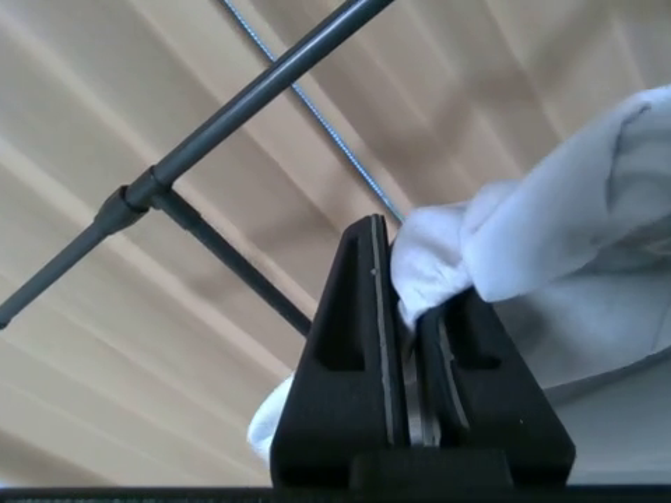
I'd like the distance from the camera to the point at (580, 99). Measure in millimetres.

about 575 millimetres

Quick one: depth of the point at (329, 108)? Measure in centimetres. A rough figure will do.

about 58 centimetres

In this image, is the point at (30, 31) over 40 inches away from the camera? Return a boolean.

false

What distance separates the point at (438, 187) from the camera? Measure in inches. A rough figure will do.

about 26 inches

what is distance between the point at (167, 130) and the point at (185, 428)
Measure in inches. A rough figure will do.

about 31 inches

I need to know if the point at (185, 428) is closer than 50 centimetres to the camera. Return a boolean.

false

